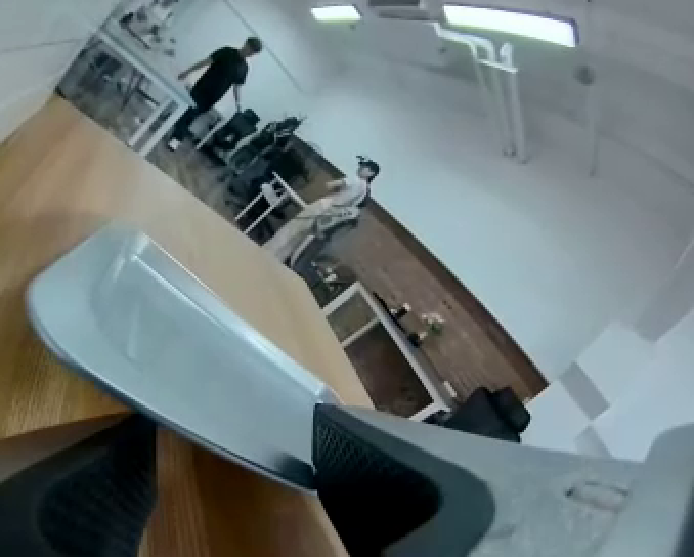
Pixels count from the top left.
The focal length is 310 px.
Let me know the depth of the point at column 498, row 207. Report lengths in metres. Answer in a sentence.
The depth is 3.1 metres.
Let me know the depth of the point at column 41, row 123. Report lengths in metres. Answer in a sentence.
The depth is 0.2 metres.
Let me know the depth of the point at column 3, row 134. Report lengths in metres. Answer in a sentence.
The depth is 0.1 metres.
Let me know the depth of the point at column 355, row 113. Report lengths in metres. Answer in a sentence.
The depth is 4.4 metres.
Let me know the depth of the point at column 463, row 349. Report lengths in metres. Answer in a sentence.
The depth is 2.8 metres.
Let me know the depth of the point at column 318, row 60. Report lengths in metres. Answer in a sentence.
The depth is 4.7 metres.
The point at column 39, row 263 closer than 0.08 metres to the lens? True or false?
False.
